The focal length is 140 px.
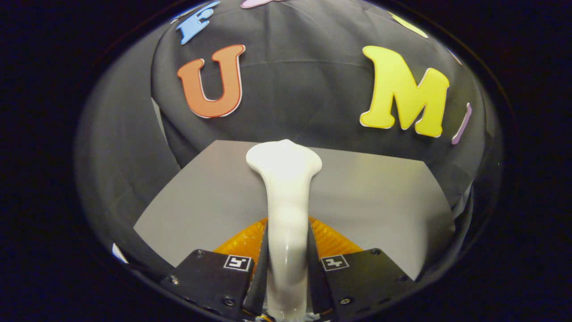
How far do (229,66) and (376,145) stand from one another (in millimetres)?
476

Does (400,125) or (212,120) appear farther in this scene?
(212,120)

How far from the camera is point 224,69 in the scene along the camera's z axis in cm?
26.1

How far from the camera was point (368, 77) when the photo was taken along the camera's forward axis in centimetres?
24.0

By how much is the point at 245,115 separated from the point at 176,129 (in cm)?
30.9

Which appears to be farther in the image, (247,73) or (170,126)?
(170,126)

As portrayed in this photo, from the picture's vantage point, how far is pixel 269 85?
0.291m

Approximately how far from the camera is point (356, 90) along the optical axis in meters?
0.271

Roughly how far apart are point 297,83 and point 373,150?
30.2cm

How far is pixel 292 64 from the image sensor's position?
24.9cm

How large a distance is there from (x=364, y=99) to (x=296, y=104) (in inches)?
6.68

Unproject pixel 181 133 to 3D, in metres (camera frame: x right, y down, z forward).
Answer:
(-0.403, -0.124, 0.411)

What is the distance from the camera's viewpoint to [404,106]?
0.865 ft

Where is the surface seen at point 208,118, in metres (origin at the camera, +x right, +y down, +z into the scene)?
(-0.249, -0.155, 0.369)

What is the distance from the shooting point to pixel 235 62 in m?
0.248

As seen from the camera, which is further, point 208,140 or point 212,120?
point 208,140

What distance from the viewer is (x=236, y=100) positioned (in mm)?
324

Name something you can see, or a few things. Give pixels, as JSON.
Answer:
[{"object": "white garment steamer", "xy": [286, 188]}, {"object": "grey sheet", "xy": [380, 197]}]
